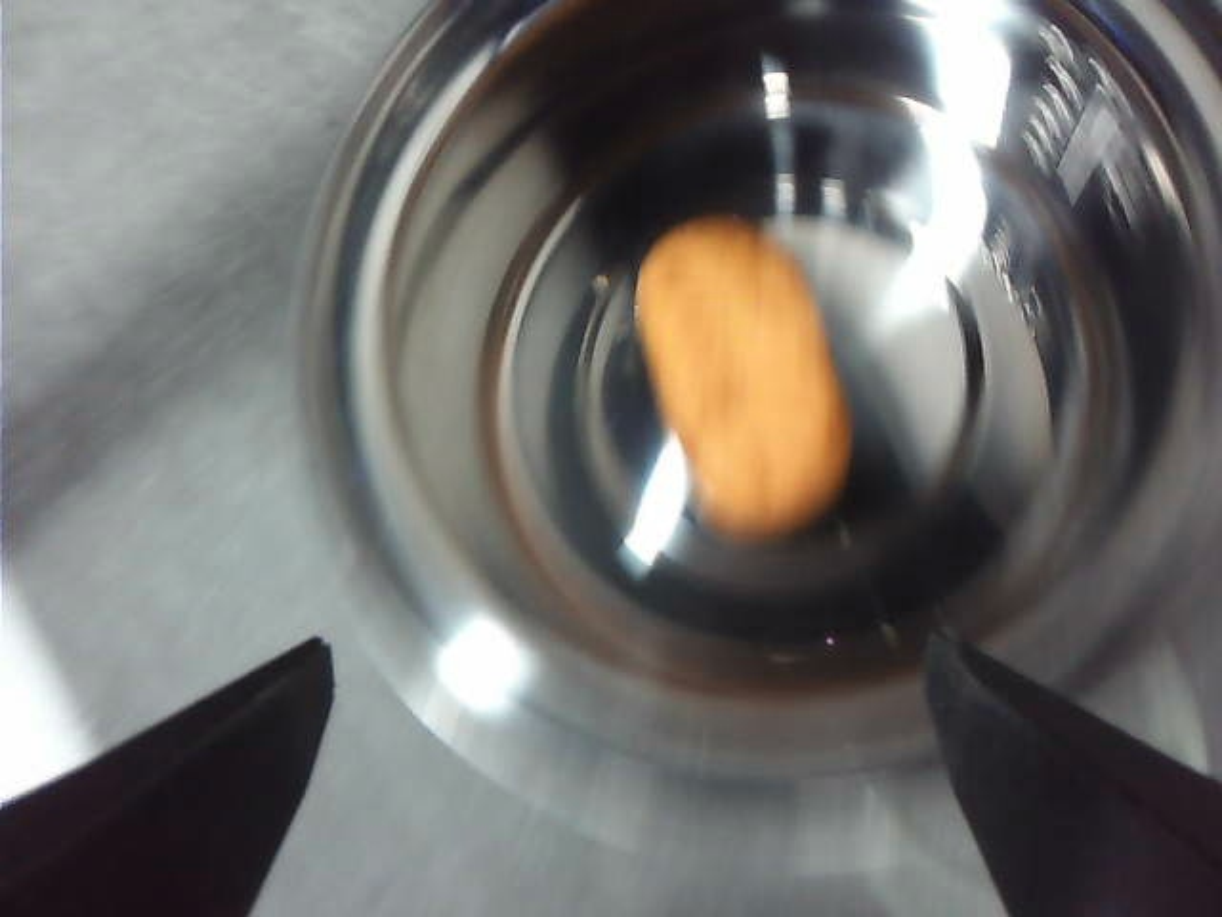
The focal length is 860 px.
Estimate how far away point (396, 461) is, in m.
0.230
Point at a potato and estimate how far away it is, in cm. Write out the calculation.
Location: (743, 371)
Edge pixels: (692, 219), (795, 529)
Size in pixels = sqrt((795 - 692)**2 + (529 - 219)**2) = 327 px
Actual size ~ 9.9 cm
Distance = focal length * actual size / size in pixels = 860 * 9.9 / 327 = 26.0 cm
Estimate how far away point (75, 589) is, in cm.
39.2
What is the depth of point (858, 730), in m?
0.188
